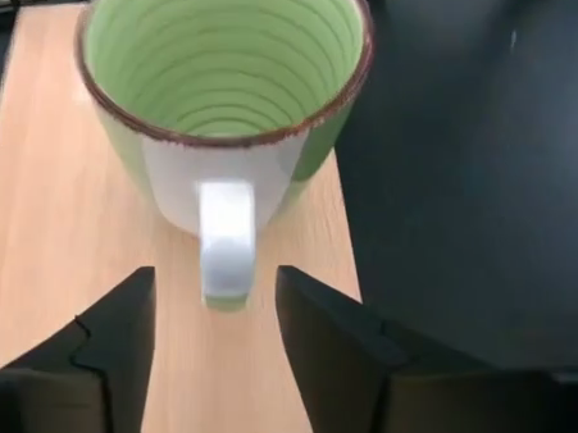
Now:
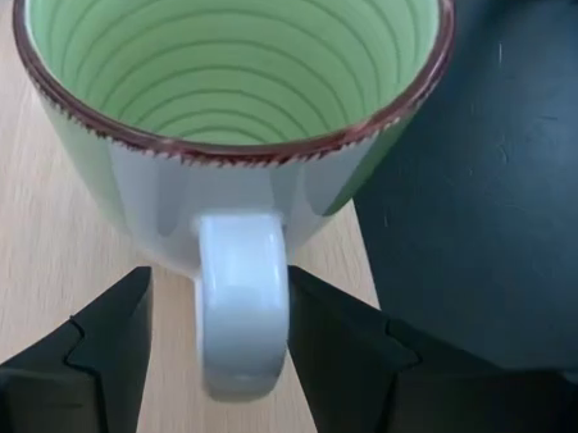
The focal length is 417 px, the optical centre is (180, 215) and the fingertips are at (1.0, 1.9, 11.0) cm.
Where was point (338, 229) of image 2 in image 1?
[325, 205]
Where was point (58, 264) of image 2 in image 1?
[100, 227]
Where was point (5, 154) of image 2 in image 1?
[55, 140]
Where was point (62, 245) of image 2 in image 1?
[103, 212]
